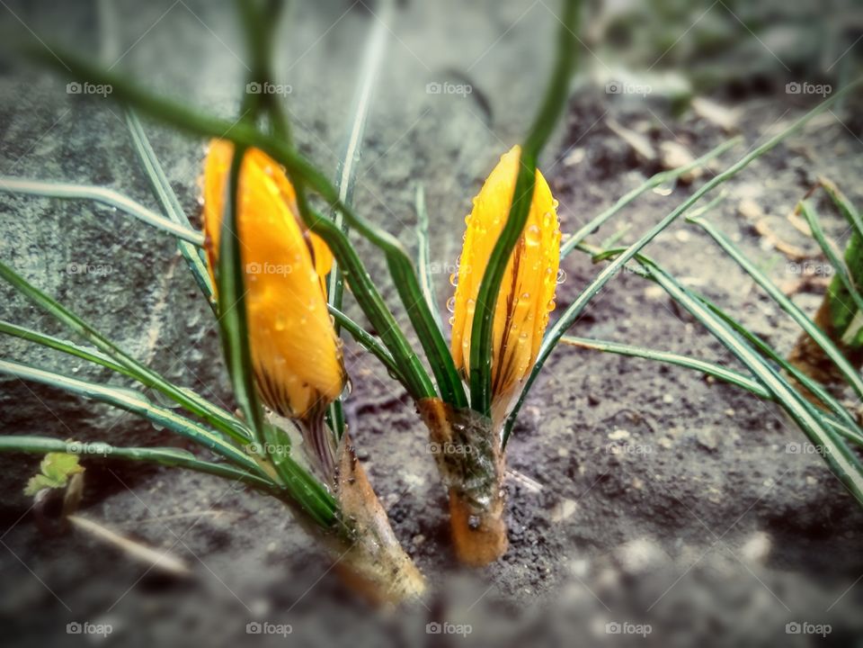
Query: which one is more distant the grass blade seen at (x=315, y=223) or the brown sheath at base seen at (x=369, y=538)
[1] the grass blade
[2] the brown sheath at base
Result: [2]
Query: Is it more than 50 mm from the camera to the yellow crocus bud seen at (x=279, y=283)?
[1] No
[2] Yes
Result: [2]
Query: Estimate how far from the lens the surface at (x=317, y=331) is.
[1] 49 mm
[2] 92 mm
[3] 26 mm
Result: [2]
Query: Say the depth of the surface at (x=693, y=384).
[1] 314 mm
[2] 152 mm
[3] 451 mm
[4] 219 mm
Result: [2]
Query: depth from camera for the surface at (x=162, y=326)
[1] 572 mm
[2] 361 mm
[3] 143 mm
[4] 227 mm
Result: [3]
